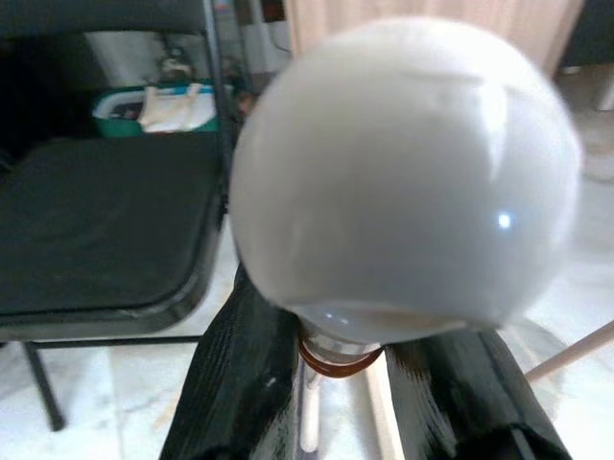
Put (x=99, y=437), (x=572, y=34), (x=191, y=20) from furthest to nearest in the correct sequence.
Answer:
1. (x=572, y=34)
2. (x=99, y=437)
3. (x=191, y=20)

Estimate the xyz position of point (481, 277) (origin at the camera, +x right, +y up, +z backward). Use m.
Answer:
(0.032, -0.009, -0.075)

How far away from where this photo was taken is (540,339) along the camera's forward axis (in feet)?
2.663

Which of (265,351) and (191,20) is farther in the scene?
(191,20)

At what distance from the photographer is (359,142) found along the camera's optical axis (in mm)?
76

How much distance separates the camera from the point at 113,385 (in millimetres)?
826

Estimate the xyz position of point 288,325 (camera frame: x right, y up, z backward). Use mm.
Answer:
(-4, -17, -73)

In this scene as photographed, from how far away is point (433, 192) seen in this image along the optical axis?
0.244 feet

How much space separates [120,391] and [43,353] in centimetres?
23.0

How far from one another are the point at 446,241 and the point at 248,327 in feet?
0.129

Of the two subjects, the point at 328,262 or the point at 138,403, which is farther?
the point at 138,403

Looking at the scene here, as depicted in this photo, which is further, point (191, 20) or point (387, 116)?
point (191, 20)

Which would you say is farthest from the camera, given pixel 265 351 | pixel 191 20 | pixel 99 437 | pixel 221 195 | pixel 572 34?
pixel 572 34

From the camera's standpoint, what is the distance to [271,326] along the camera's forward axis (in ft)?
0.230

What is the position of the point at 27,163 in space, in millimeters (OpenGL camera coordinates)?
(-539, 132, -735)

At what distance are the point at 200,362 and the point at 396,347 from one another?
0.041 meters

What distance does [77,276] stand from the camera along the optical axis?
0.491 m

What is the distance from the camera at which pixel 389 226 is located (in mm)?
74

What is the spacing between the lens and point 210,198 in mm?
579

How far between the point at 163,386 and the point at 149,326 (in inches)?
17.49

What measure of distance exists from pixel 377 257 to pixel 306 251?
0.045 feet

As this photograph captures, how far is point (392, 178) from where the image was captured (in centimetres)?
7.5

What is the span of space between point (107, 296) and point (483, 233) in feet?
1.588
